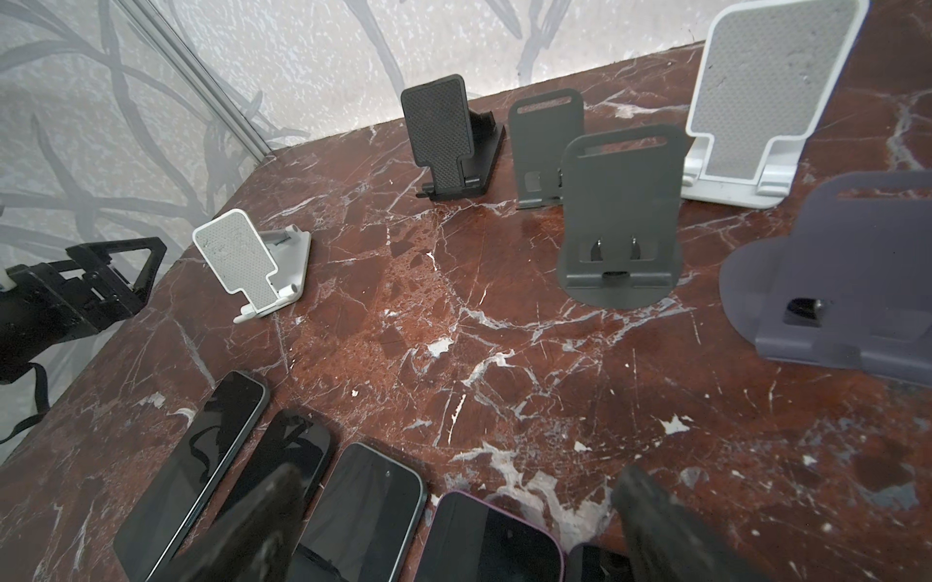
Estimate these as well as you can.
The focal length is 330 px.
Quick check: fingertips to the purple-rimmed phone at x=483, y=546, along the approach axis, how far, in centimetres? 3.5 centimetres
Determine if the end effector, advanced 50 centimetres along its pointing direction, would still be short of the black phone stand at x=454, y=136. No
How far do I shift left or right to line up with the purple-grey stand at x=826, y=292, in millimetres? Right: 165 millimetres
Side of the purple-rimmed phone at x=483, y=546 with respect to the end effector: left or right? Right
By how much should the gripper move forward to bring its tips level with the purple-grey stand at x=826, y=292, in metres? 0.065 metres
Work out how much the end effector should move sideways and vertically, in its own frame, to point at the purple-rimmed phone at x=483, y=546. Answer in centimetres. Right: 1.7 centimetres, down: 9.9 centimetres
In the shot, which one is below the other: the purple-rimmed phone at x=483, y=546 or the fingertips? The purple-rimmed phone at x=483, y=546
